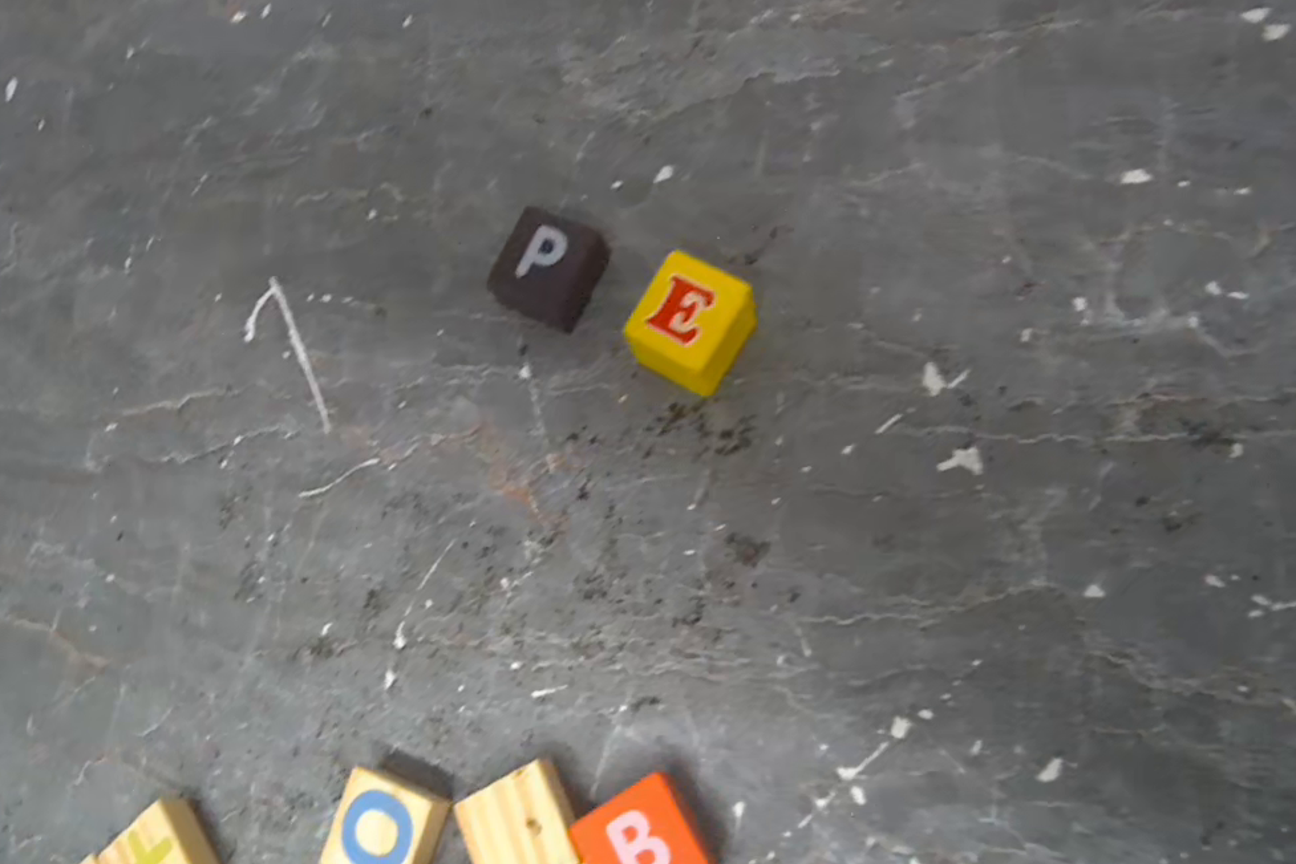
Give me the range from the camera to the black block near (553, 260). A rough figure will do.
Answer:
around 29 centimeters
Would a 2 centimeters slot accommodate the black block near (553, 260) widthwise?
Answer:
no
